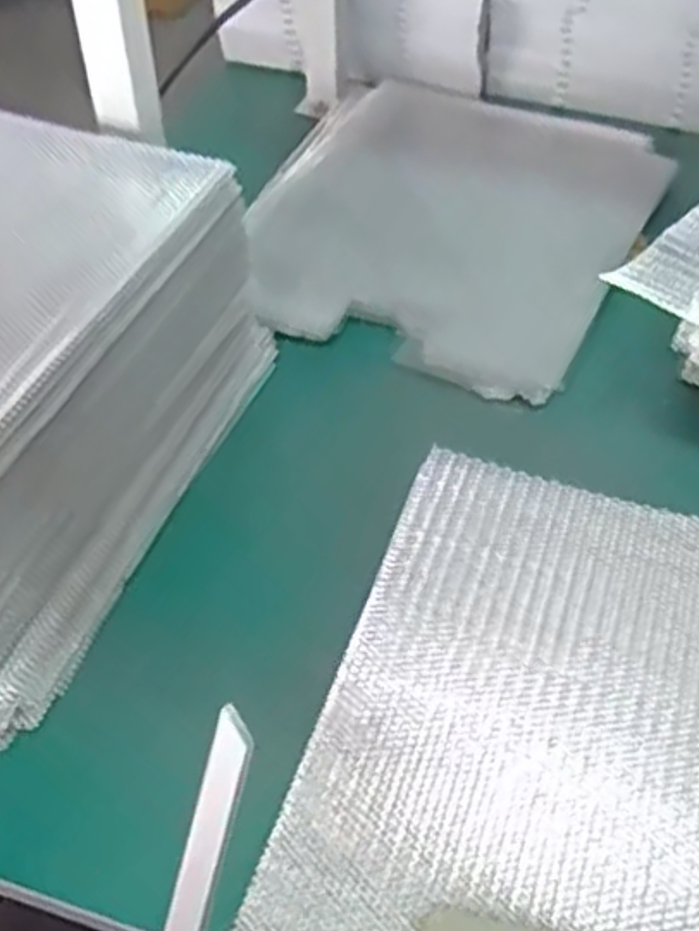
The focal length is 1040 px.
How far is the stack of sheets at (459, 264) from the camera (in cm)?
81.5
